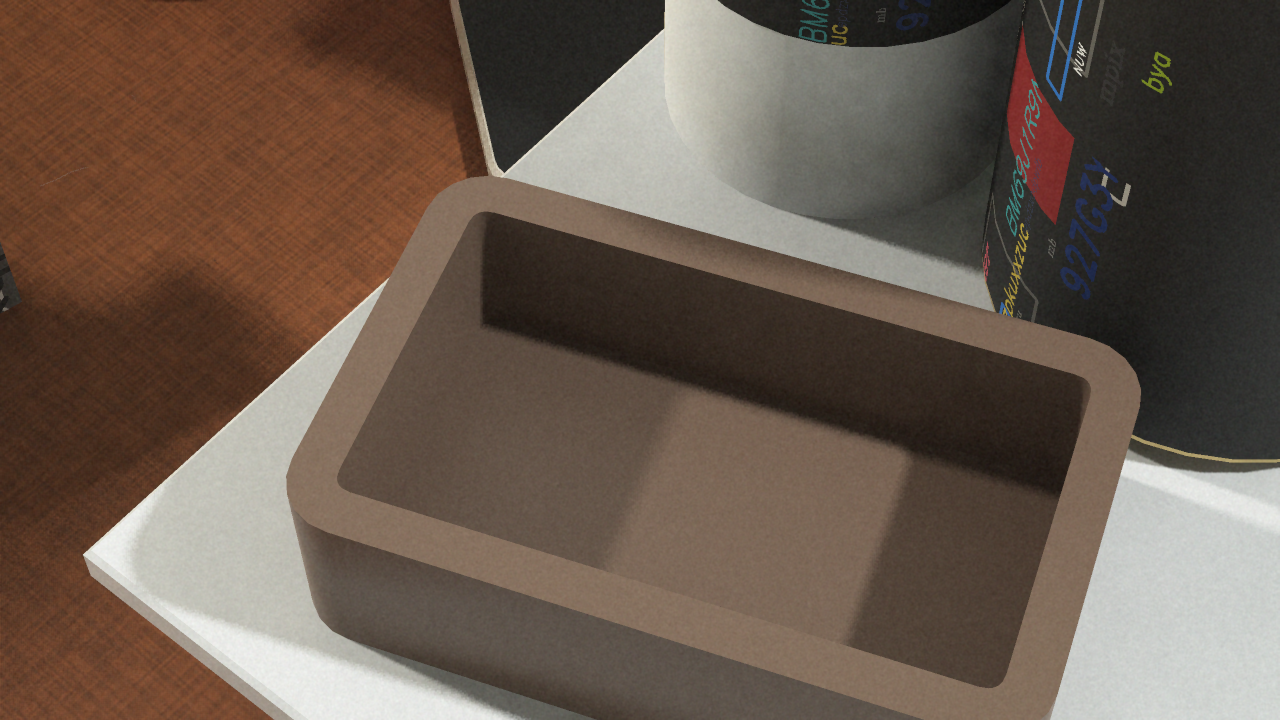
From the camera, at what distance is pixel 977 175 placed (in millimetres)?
380

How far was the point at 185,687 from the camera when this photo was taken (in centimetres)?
52.9

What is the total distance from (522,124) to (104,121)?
116 millimetres

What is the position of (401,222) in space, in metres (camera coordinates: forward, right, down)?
(0.610, -0.063, -0.036)

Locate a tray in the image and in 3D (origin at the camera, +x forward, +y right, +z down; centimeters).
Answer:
(704,475), at (34.3, 1.0, 1.7)

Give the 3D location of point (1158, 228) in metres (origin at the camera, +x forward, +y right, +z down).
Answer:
(0.309, 0.069, -0.018)

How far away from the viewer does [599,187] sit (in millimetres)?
380

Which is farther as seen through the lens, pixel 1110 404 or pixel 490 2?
pixel 490 2

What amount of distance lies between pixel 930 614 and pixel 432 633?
0.231ft

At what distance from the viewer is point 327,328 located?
0.589 meters

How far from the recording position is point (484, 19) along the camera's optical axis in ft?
2.100

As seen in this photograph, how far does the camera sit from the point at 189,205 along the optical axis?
614mm

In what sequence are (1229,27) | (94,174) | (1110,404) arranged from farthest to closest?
1. (94,174)
2. (1110,404)
3. (1229,27)

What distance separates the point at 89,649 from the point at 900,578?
0.865 feet

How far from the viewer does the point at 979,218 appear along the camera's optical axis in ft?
1.231

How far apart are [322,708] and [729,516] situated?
6.5cm

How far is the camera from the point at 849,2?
1.101ft

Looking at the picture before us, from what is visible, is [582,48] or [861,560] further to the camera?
[582,48]
